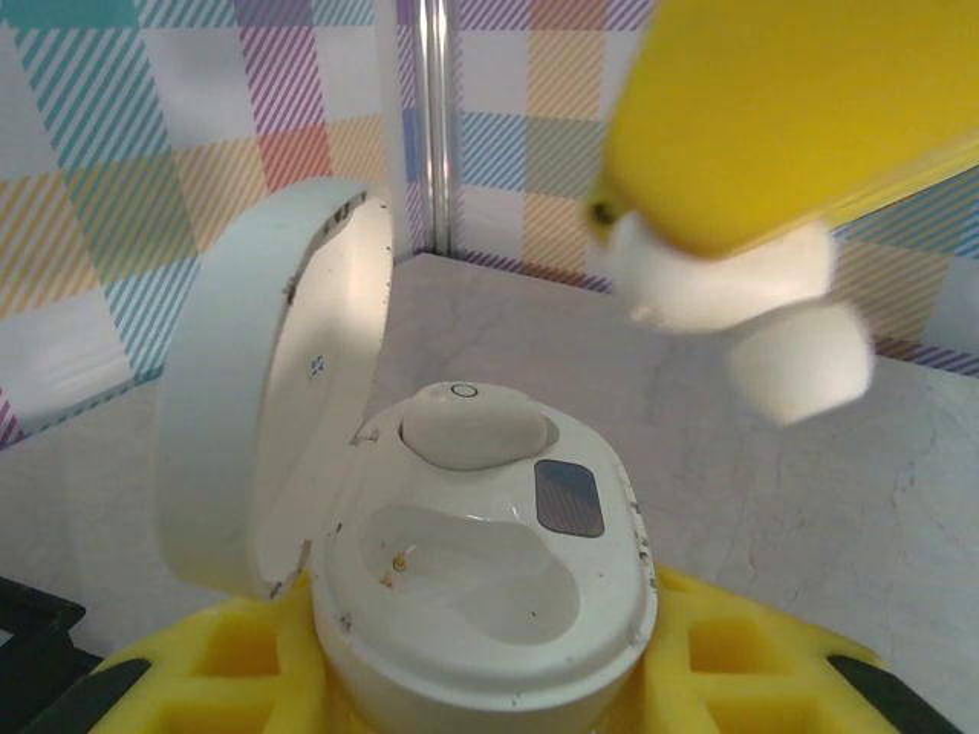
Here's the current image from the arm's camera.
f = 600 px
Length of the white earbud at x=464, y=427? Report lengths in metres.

about 0.021 meters

